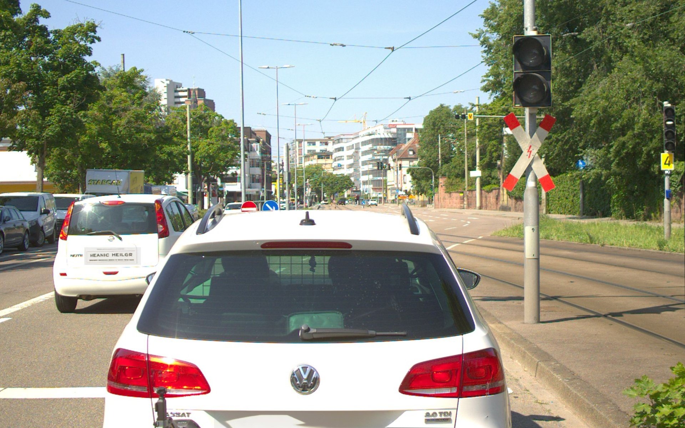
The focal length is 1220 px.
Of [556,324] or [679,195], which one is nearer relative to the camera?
[556,324]

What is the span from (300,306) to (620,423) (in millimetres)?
3675

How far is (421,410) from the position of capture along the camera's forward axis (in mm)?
4441

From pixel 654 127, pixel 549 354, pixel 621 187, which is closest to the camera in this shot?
pixel 549 354

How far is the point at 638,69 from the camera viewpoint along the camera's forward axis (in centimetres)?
5227

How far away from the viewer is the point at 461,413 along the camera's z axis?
4400 millimetres

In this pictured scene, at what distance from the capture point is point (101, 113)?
54.3m

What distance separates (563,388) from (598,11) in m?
47.8

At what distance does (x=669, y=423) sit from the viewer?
6814mm

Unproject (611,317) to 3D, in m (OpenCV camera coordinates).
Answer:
(3.10, 1.22, 13.96)

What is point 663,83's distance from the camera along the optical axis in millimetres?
50651

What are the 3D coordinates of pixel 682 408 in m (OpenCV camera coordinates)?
(1.90, 1.10, 6.79)

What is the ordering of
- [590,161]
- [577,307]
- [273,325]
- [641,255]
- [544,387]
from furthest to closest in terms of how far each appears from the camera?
[590,161]
[641,255]
[577,307]
[544,387]
[273,325]

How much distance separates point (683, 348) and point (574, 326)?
1850 millimetres

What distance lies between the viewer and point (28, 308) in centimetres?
1667

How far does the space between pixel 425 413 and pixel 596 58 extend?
53.3 m

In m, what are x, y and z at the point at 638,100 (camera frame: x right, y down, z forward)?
(12.42, -4.51, 50.97)

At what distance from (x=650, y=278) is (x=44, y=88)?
130 ft

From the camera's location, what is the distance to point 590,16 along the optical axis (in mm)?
60233

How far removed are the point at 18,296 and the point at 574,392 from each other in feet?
39.4

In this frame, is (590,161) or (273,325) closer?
(273,325)

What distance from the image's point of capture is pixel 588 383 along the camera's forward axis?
896 centimetres

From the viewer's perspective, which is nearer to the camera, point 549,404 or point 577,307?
point 549,404
